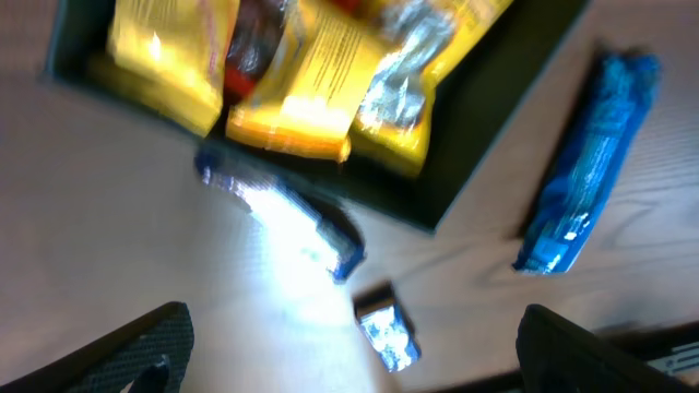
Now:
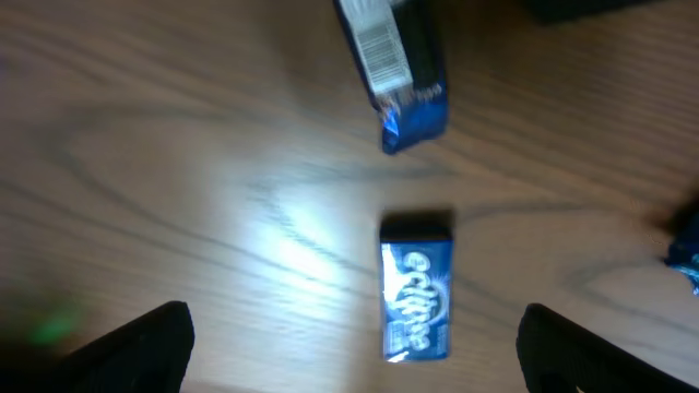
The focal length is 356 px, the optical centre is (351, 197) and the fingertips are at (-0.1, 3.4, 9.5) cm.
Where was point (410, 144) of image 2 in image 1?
[349, 271]
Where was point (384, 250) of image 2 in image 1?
[363, 322]
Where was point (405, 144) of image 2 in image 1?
[347, 272]
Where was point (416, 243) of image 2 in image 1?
[378, 310]
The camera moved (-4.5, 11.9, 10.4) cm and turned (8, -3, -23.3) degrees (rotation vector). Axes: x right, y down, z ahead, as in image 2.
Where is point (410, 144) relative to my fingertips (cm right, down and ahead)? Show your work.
In image 1: (349, 271)
Lens distortion: small
Without the rotation = (349, 271) rotated by (-8, 3, 23.3) degrees = (327, 320)
Parallax in y = 320 - 144 = 176 px
Pixels from centre = 320 - 197 = 123 px
Depth = (focal length × move down - pixels from centre × move ahead) / parallax = (356 × 11.9 - 123 × 10.4) / 176 = (4236.4 - 1279.2) / 176 = 2957.2 / 176 = 16.8 cm
Right of the camera = (x - centre x) × depth / focal length = (410 - 351) × 16.8 / 356 = 2.8 cm
Down from the camera = (y - centre y) × depth / focal length = (144 - 197) × 16.8 / 356 = -2.5 cm
From the fingertips = (right, down, depth) - fingertips = (2.8, -2.5, 16.8) - (-0.1, 3.4, 9.5) = (2.9, -5.9, 7.3) cm
Between the fingers? no
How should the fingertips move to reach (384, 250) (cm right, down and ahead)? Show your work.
In image 1: (363, 322)
Lens distortion: small
Without the rotation = (363, 322) rotated by (-8, 3, 23.3) degrees = (319, 378)
Parallax in y = 378 - 250 = 128 px
Pixels from centre = 378 - 197 = 181 px
Depth = (focal length × move down - pixels from centre × move ahead) / parallax = (356 × 11.9 - 181 × 10.4) / 128 = (4236.4 - 1882.4) / 128 = 2354 / 128 = 18.4 cm
Right of the camera = (x - centre x) × depth / focal length = (384 - 351) × 18.4 / 356 = 1.7 cm
Down from the camera = (y - centre y) × depth / focal length = (250 - 197) × 18.4 / 356 = 2.7 cm
From the fingertips = (right, down, depth) - fingertips = (1.7, 2.7, 18.4) - (-0.1, 3.4, 9.5) = (1.8, -0.7, 8.9) cm
Between the fingers? no
